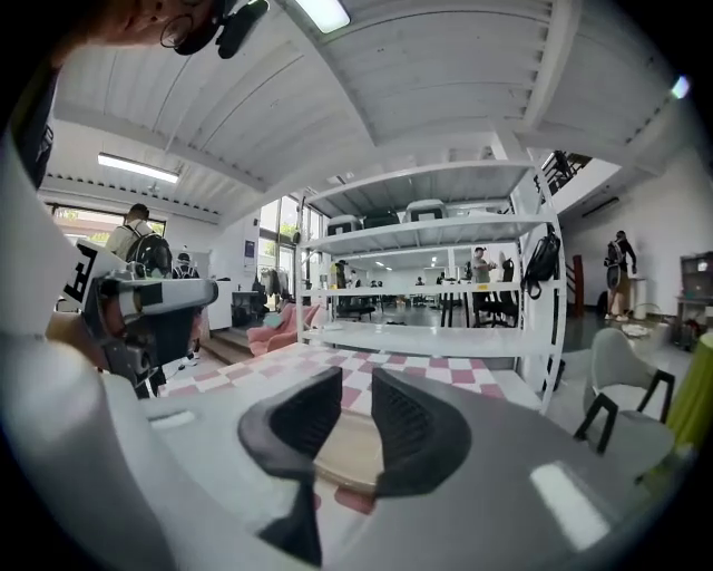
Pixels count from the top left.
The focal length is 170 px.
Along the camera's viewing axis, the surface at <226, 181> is 2222 millimetres out.
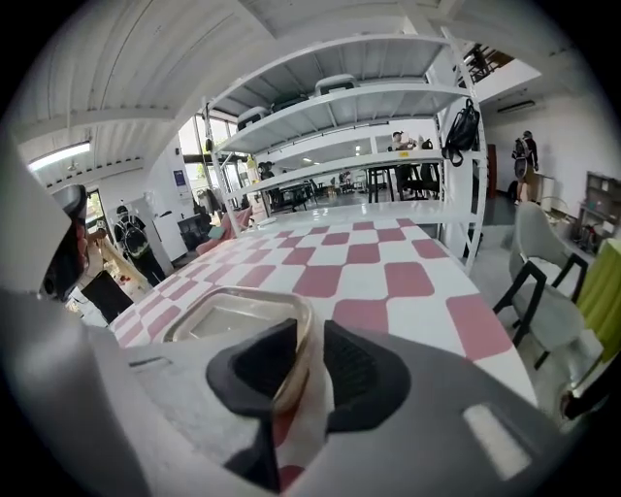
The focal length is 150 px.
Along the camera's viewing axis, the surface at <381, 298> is 176 millimetres out.
